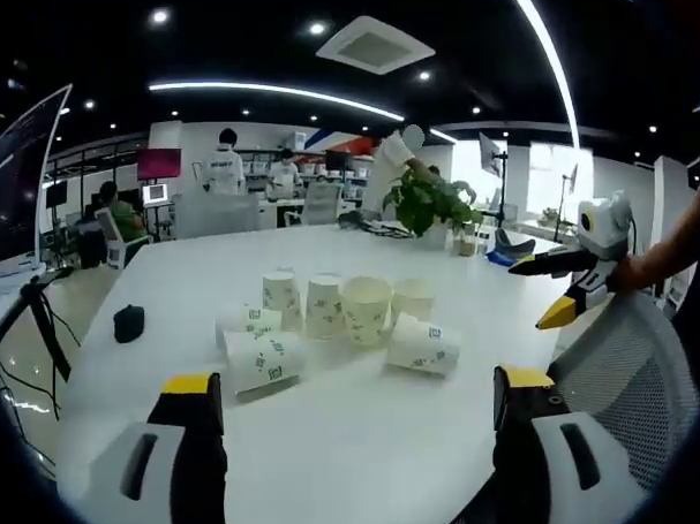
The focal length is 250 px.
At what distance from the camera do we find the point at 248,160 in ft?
15.527

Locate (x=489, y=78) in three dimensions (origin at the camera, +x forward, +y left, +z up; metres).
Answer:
(2.501, -2.136, 2.834)

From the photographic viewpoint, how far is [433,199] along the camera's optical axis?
0.812 metres

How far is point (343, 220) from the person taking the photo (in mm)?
1234

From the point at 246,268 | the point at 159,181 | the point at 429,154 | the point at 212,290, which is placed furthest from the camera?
the point at 429,154

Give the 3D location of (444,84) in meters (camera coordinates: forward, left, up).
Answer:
(3.098, -1.581, 3.005)

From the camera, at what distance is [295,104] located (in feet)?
14.718

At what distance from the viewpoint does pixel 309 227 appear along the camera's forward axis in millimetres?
1278

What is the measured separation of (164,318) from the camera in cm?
34.5

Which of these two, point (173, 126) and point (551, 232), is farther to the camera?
point (173, 126)

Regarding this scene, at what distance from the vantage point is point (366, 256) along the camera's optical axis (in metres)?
0.793

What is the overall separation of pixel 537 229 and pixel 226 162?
398.7cm

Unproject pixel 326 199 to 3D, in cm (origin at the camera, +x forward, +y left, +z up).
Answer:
(260.0, 25.3, 67.8)

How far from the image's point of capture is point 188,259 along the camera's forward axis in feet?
2.184

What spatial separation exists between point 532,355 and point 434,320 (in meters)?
0.190

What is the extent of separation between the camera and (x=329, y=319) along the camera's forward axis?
343 millimetres

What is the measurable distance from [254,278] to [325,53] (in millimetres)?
2678

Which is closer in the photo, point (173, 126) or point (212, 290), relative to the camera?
point (212, 290)

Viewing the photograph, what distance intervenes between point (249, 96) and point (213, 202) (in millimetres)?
4100

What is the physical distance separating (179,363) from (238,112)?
5569 mm

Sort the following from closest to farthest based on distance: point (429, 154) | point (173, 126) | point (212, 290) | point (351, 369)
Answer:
point (351, 369) < point (212, 290) < point (173, 126) < point (429, 154)

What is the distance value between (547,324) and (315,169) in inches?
237.47

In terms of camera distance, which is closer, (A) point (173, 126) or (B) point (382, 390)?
(B) point (382, 390)
